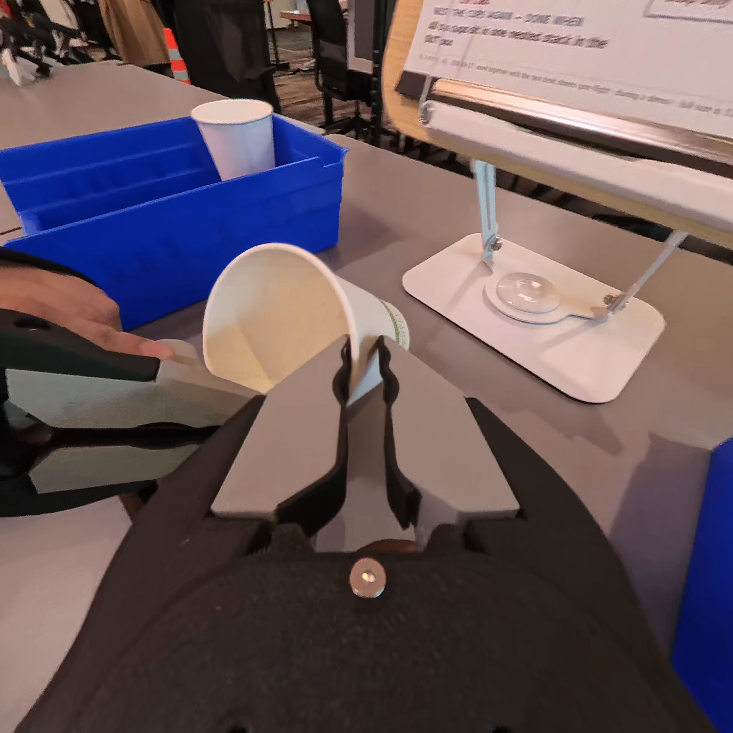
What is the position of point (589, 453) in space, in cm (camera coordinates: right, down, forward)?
(16.0, 6.2, 22.0)

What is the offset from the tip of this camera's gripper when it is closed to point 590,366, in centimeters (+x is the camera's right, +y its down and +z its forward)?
(19.4, 1.4, 11.2)

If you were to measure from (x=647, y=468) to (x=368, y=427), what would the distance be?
19.6 centimetres

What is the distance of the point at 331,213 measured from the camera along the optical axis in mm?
346

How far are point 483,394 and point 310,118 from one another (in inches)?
161.62

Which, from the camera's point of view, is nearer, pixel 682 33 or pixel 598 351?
pixel 682 33

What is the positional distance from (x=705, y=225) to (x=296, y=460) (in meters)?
0.211

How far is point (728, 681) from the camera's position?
0.122 meters

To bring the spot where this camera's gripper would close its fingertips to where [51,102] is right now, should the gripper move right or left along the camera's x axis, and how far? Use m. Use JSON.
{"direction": "left", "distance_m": 0.814}

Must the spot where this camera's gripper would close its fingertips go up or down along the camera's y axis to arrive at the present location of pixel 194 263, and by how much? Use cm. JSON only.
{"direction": "up", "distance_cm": 8.1}

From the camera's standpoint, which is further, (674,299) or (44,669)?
(674,299)

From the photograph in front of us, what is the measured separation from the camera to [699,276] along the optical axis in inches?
13.72

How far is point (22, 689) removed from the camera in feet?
0.480

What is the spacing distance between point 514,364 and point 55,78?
160.2cm

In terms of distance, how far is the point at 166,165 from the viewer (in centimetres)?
38.3

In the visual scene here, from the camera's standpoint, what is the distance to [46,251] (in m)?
0.213

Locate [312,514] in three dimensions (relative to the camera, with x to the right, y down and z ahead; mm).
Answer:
(-12, 34, 70)

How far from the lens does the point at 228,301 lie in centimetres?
16.0

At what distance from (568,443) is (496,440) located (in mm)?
188

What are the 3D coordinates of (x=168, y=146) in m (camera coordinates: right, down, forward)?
(-0.241, -0.267, 0.374)

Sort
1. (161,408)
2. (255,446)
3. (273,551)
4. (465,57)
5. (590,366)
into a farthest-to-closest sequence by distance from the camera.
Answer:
1. (590,366)
2. (465,57)
3. (161,408)
4. (255,446)
5. (273,551)

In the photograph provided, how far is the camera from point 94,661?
0.144 feet

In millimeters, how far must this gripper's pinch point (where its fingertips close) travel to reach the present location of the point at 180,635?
124

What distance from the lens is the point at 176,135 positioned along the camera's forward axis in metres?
0.372

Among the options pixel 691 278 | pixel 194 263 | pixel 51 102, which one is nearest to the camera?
pixel 194 263

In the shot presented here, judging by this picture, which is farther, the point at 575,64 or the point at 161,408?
the point at 575,64

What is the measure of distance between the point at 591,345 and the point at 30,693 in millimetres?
425
